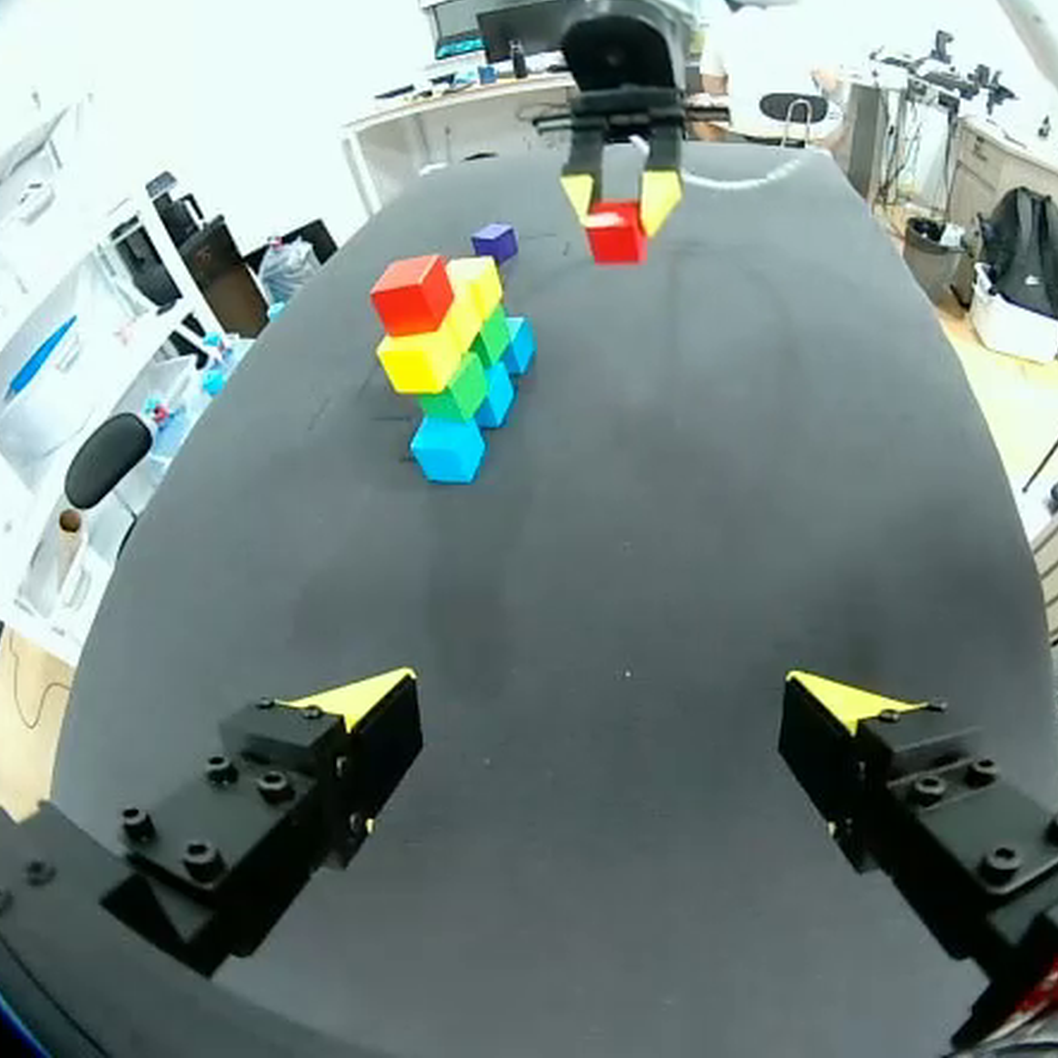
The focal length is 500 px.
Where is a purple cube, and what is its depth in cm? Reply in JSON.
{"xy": [493, 240], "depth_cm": 42.6}
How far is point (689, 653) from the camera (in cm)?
22.0
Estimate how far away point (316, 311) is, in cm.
46.2
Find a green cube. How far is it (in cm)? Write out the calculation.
Position in the image: (462, 395)
Opposite edges: (435, 417), (484, 371)
Size in pixels = √((484 - 435)² + (417 - 371)²) = 67 px
Actual size ≈ 3.8 cm
Depth = focal length · actual size / size in pixels = 500 · 3.8 / 67 = 28.4 cm
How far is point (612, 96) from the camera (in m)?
0.26
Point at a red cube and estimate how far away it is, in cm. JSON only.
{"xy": [414, 294], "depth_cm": 21.8}
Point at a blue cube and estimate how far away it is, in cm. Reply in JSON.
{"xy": [445, 447], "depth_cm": 27.0}
